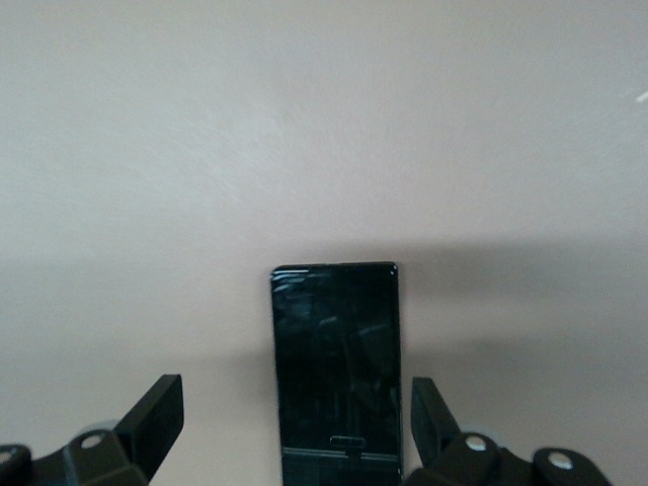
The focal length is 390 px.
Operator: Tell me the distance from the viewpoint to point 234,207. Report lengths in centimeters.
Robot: ~22.8 centimeters.
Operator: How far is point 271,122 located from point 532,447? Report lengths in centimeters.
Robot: ~24.0 centimeters.
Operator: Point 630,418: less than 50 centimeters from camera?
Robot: Yes.
